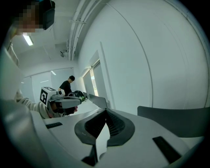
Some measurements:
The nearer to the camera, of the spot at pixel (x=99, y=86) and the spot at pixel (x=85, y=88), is the spot at pixel (x=99, y=86).
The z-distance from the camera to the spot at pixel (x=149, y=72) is 1.1 ft.
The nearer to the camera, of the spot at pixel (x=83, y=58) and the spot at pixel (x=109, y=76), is the spot at pixel (x=109, y=76).
